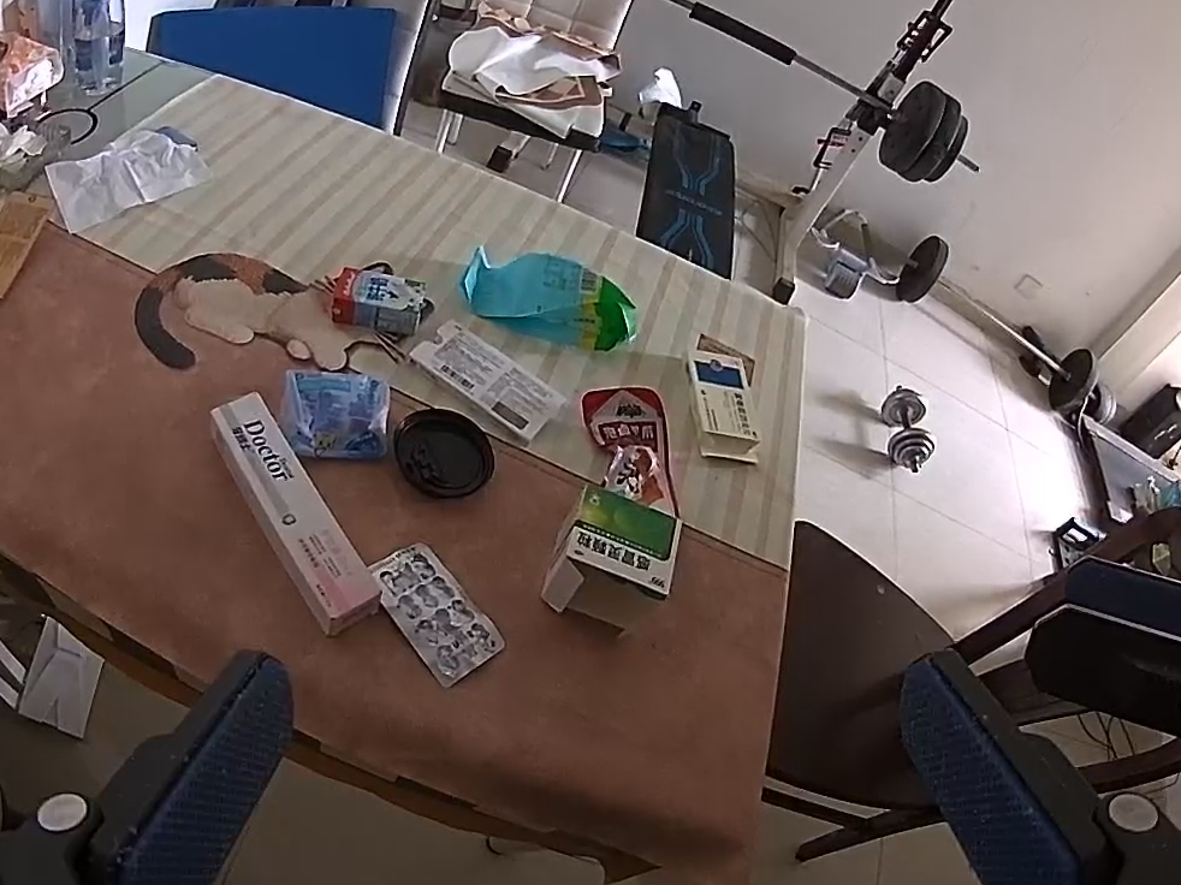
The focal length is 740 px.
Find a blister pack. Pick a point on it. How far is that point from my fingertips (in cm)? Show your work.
Where the fingertips would meet: pixel (590, 623), depth ≈ 13.1 cm
Blister pack: pixel (441, 611), depth ≈ 55.6 cm
Ahead = object depth - fingertip depth = 55.6 - 13.1 = 42.5 cm
Right of the fingertips ≈ -11.6 cm
Down from the fingertips ≈ 10.6 cm
Straight-line distance = √(ahead² + right² + down²) = √(42.5² + (-11.6)² + 10.6²) = 45.3 cm
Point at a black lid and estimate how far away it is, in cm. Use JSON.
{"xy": [444, 452], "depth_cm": 65.0}
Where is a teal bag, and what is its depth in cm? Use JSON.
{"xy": [545, 296], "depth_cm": 77.9}
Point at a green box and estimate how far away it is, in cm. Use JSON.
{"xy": [613, 559], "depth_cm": 55.4}
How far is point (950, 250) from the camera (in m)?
2.75
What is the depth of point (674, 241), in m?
2.09
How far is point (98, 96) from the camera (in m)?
0.77
